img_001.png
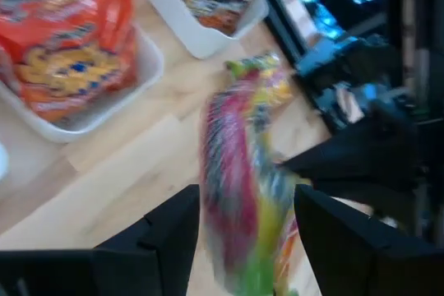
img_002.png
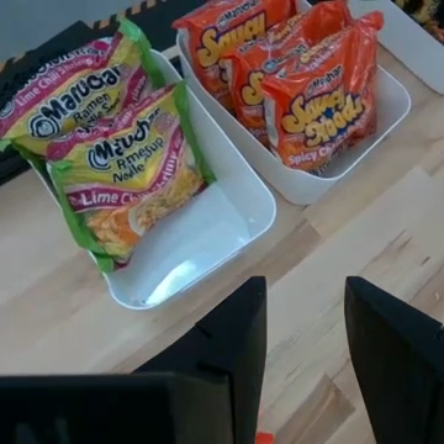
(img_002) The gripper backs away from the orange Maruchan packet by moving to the left.
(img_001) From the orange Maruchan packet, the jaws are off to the right as seen in the photo.
